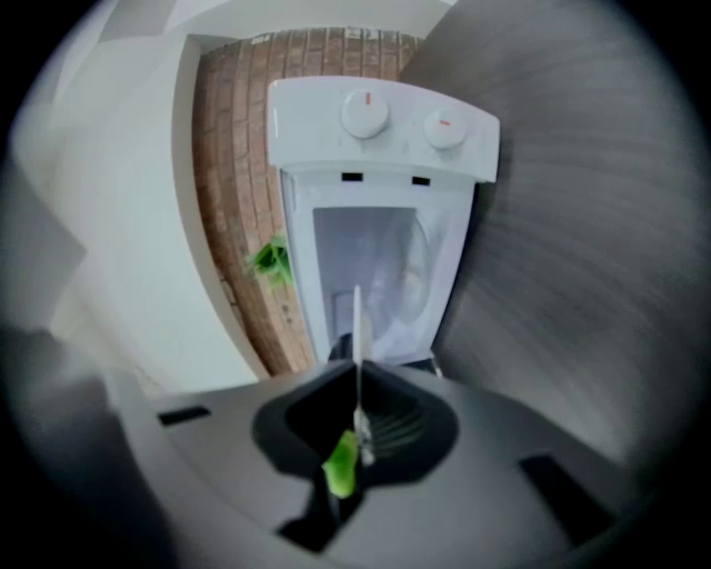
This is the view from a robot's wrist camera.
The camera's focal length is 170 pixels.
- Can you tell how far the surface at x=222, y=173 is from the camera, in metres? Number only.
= 0.396
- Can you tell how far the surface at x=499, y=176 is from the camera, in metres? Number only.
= 0.145
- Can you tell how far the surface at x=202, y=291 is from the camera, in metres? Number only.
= 0.448
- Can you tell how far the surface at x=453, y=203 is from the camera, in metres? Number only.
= 0.182
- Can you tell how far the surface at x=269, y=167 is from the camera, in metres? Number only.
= 0.417
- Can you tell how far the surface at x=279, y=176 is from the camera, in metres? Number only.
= 0.141
